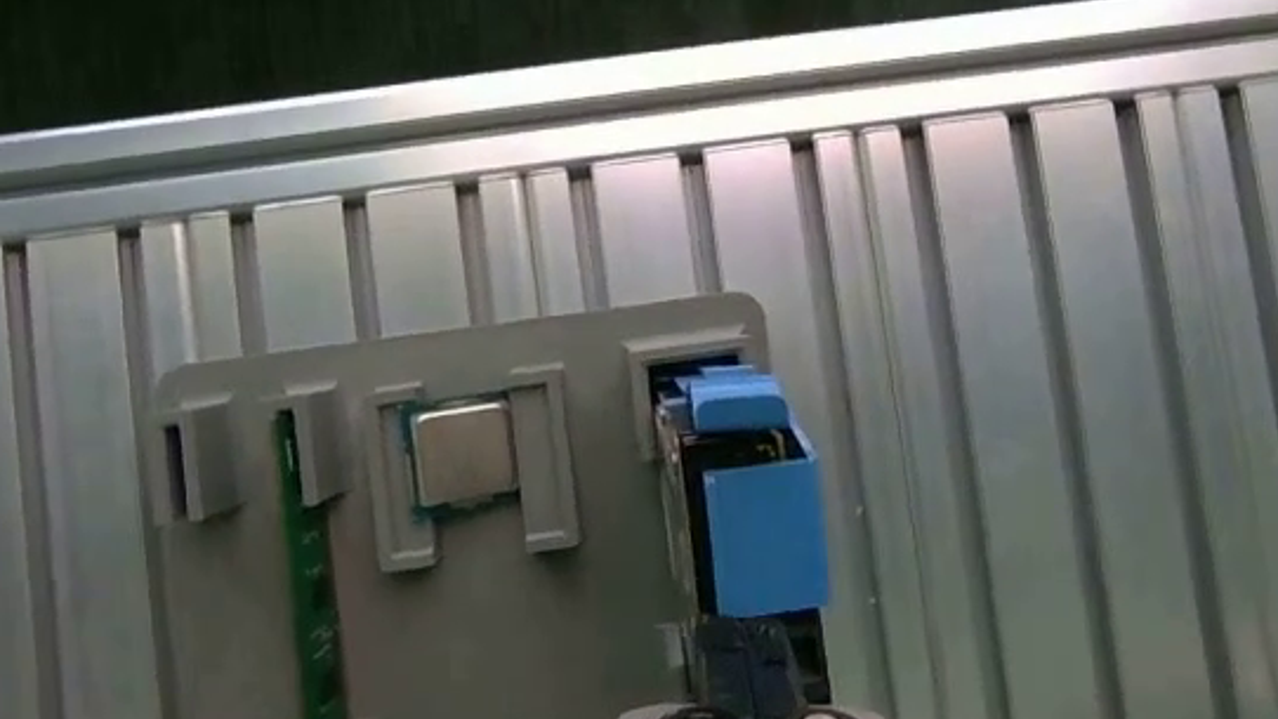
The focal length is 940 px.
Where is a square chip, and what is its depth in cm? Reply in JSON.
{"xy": [460, 449], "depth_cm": 30.2}
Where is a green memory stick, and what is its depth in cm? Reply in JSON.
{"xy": [312, 607], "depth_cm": 28.9}
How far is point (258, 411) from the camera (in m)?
0.309
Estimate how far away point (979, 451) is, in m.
0.324
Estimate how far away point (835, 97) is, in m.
0.333
